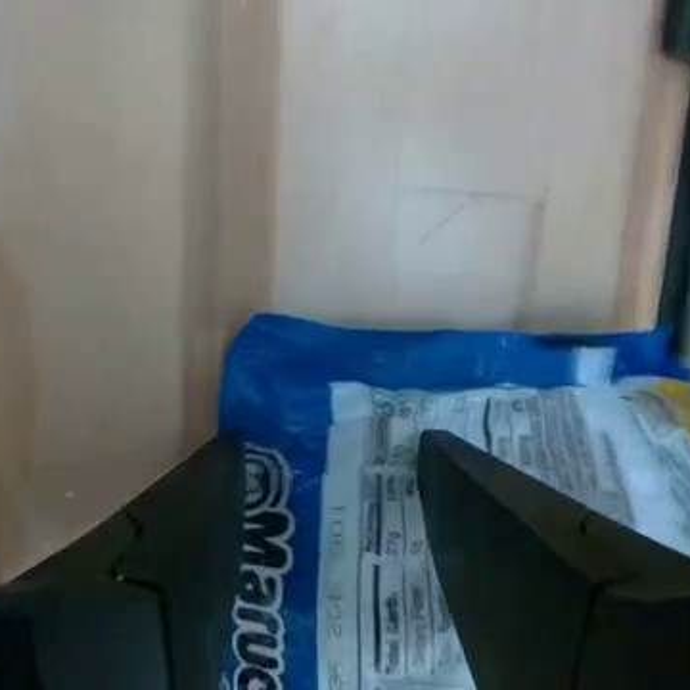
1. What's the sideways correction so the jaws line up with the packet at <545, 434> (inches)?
I'd say 1.5 inches right.
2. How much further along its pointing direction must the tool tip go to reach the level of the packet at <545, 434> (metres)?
Roughly 0.007 metres.
